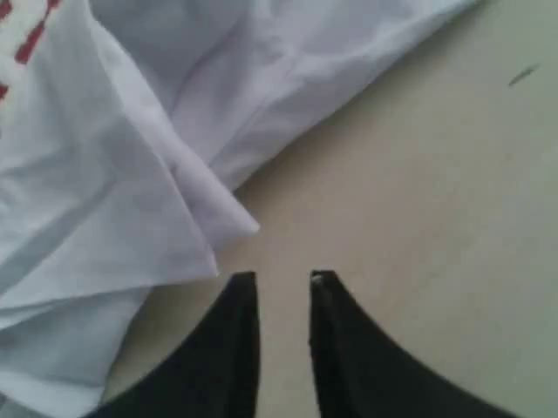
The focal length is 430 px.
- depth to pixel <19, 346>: 20.9 cm.
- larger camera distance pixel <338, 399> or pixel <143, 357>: Pixel <143, 357>.
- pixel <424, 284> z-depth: 19.9 cm.
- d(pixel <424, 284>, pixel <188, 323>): 12.1 cm.
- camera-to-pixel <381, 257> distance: 20.3 cm.
